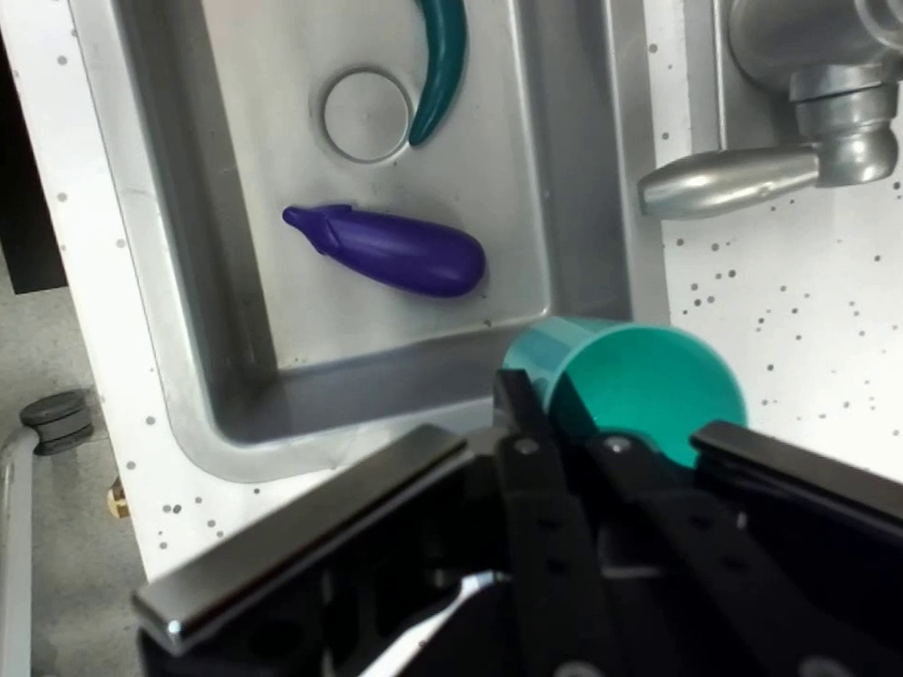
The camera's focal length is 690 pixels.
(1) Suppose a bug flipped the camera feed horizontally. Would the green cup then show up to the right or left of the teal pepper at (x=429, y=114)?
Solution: Left
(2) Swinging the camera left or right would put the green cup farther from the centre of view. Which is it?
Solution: Left
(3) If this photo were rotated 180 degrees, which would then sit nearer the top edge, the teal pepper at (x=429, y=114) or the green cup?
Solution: The green cup
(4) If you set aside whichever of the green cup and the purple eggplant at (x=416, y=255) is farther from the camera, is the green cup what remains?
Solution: Yes
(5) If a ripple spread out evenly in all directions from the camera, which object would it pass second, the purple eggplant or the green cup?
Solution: The purple eggplant
